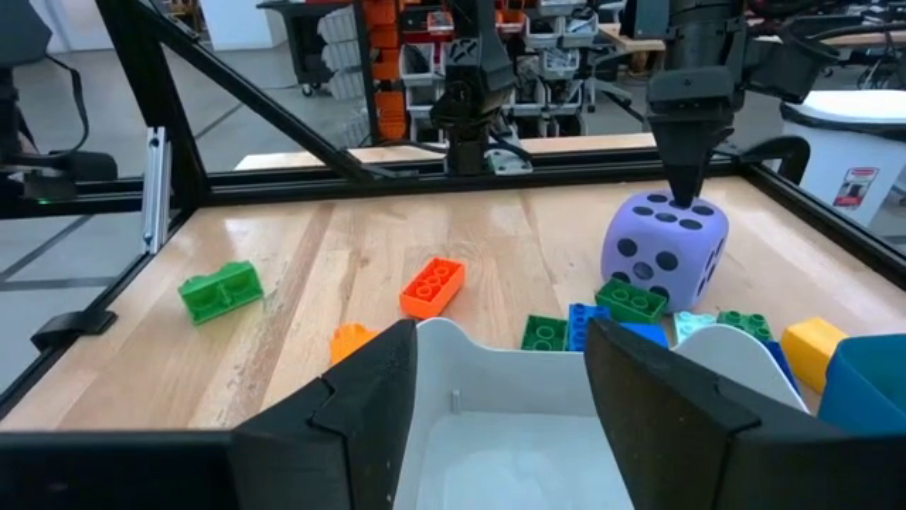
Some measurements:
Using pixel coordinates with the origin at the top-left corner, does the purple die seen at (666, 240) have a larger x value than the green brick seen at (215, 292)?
Yes

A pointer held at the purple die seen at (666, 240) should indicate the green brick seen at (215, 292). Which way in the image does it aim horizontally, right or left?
Left

